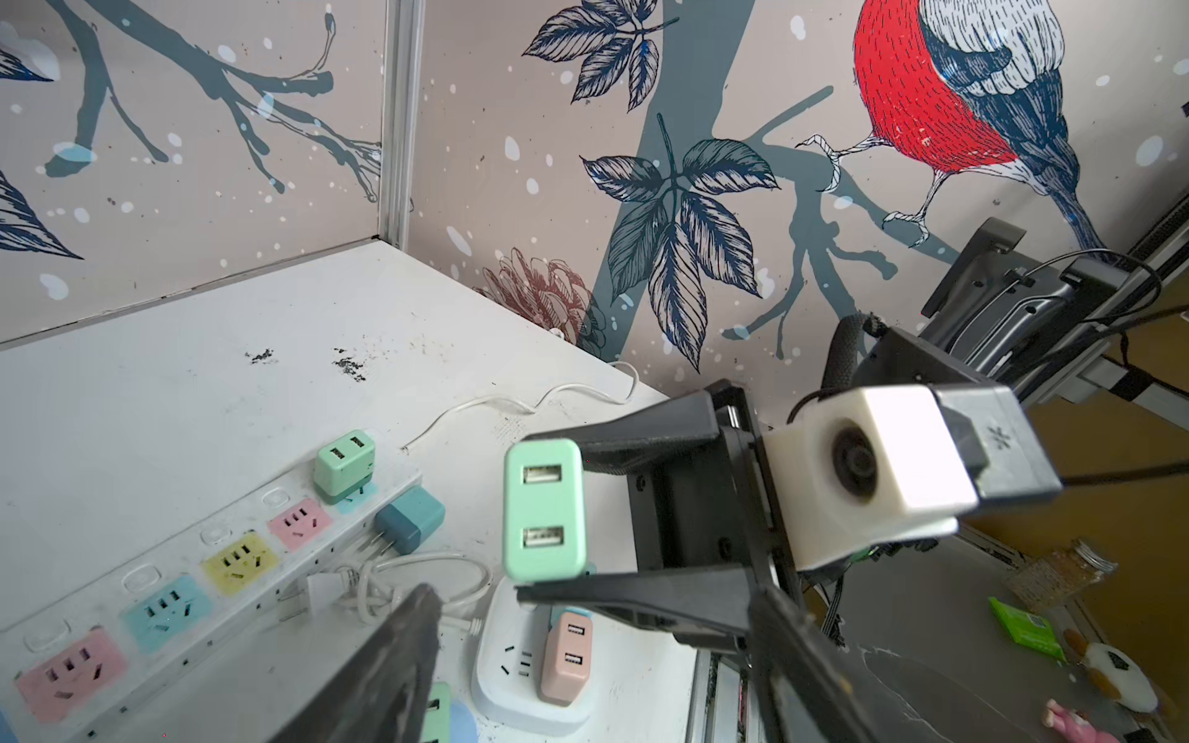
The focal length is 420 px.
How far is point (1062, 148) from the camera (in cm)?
45.8
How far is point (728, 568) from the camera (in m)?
0.15
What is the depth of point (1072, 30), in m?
0.42
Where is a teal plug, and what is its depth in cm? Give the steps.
Position in the image: (409, 517)
Edges: (393, 501), (428, 537)
Size in pixels = √((428 - 393)² + (537 - 501)²) = 50 px
True size ≈ 4.4 cm
Depth = focal length × true size / size in pixels = 420 × 4.4 / 50 = 37.0 cm
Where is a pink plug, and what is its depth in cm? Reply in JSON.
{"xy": [566, 657], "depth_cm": 28.6}
